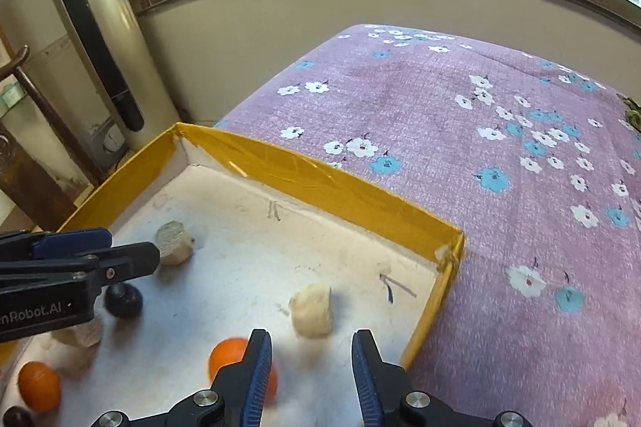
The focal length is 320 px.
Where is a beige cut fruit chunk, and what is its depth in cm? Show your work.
Position in the image: (311, 302)
Edge pixels: (309, 285), (310, 337)
Size in pixels = √((310 − 309)² + (337 − 285)²) = 52 px
True size ≈ 2.7 cm
Depth = focal length × true size / size in pixels = 320 × 2.7 / 52 = 16.6 cm
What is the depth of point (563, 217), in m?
0.176
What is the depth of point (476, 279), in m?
0.166
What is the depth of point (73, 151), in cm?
67.2
